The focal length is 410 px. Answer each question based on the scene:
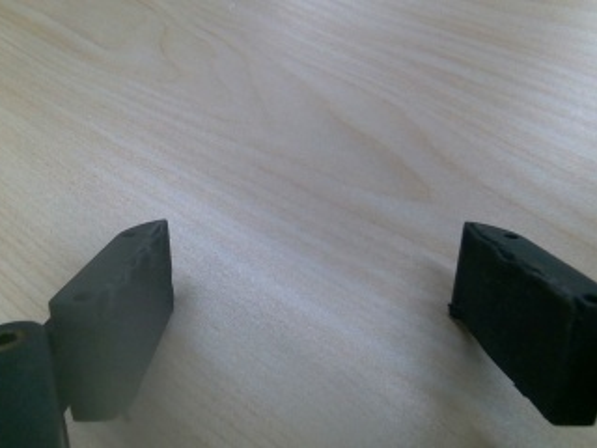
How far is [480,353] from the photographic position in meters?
0.101

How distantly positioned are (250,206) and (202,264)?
0.073ft

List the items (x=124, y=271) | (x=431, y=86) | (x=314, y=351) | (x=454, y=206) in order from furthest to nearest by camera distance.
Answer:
(x=431, y=86), (x=454, y=206), (x=314, y=351), (x=124, y=271)

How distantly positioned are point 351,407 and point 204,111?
0.334 ft

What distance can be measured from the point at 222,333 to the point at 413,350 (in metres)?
0.047

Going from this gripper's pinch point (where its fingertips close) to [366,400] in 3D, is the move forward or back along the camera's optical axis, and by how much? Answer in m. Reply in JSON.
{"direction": "back", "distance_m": 0.018}

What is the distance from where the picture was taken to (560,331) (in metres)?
0.065

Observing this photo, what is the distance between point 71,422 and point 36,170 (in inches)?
3.19

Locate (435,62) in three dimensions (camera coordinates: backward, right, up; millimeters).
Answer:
(-153, 51, 60)

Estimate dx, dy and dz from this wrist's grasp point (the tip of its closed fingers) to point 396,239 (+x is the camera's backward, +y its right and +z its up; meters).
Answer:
(-0.003, 0.025, 0.002)

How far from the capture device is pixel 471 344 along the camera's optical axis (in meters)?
0.102

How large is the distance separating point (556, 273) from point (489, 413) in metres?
0.043

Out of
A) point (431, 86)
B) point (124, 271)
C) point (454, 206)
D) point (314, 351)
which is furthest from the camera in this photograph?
point (431, 86)

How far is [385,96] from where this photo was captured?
143 mm

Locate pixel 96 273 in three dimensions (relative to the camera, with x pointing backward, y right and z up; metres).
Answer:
(-0.067, -0.034, -0.008)

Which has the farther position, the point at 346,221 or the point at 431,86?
the point at 431,86

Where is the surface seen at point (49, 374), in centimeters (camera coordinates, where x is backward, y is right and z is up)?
(-5.1, -3.2, -2.0)

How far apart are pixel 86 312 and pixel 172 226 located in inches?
2.27

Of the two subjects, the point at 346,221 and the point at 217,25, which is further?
the point at 217,25

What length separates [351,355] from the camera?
0.100 metres

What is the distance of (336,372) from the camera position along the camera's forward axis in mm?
97

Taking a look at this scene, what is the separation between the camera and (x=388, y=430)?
3.62 inches

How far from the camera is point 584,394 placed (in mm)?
66

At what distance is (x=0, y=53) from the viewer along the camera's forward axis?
0.148m

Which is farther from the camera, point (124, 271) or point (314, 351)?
point (314, 351)

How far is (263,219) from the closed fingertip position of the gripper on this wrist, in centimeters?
1.6

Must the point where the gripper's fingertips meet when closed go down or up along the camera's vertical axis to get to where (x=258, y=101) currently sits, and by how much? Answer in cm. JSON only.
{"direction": "up", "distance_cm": 4.9}
